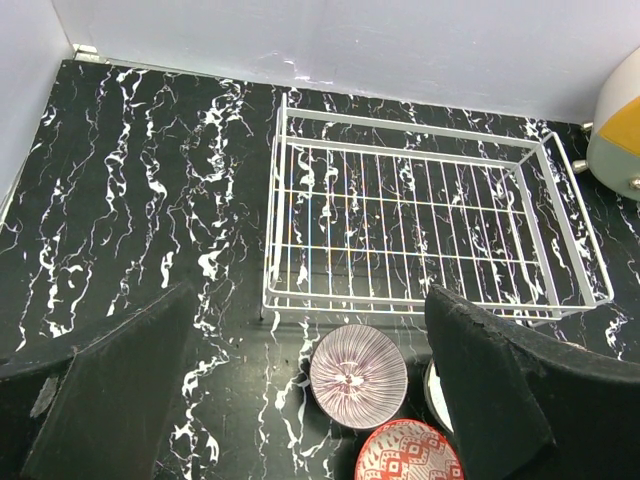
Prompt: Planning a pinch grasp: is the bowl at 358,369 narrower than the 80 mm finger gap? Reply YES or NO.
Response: NO

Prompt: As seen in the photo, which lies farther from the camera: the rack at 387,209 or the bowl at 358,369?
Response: The rack

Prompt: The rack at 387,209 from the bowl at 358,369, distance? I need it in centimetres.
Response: 25.4 cm

